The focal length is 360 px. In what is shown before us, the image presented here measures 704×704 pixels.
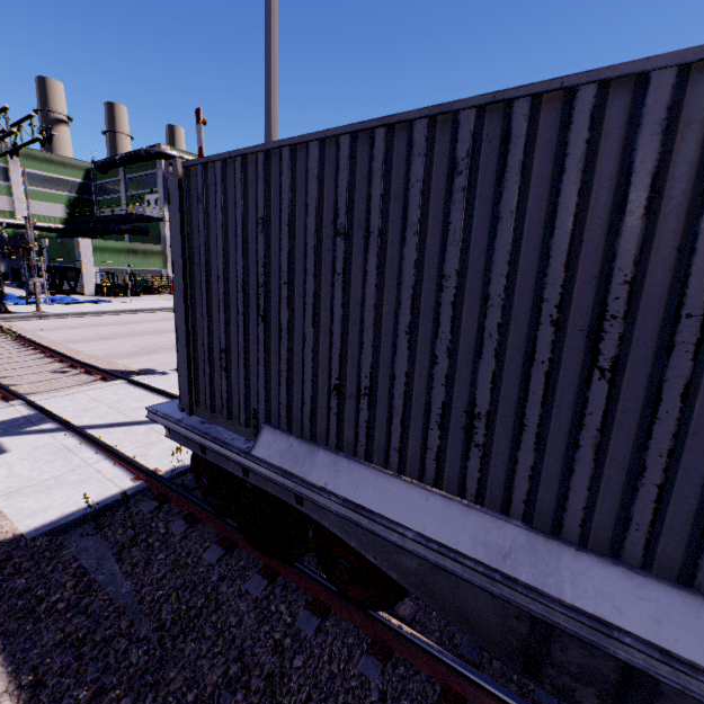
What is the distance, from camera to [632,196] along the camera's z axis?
1658 millimetres

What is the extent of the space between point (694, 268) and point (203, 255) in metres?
3.60

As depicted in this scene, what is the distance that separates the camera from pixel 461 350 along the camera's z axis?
2255 millimetres

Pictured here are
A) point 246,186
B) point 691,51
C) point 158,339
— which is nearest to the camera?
point 691,51

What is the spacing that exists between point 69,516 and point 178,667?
8.60 feet

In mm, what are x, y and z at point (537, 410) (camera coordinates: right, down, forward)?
(1043, 328, 2027)

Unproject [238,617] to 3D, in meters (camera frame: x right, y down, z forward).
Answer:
(-1.06, 2.48, 3.37)

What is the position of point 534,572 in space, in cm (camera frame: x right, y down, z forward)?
(102, 123, 202)

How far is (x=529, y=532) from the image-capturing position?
211 cm

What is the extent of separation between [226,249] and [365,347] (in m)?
1.73

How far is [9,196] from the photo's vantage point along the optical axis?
130 feet

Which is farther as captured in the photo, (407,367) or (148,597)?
(148,597)

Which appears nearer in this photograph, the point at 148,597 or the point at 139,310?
the point at 148,597

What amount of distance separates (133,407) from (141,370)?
4198 millimetres

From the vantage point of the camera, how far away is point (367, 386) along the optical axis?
2662 mm

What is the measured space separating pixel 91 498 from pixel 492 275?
568 cm

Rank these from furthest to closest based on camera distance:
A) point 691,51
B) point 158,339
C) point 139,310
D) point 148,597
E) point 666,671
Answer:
1. point 139,310
2. point 158,339
3. point 148,597
4. point 666,671
5. point 691,51

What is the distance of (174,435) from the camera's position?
13.9ft

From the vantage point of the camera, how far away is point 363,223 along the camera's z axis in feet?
8.24

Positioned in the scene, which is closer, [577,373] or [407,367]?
[577,373]

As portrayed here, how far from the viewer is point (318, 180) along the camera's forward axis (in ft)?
8.66

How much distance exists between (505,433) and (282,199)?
2353 millimetres

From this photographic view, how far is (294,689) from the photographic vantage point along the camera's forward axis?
2823 millimetres
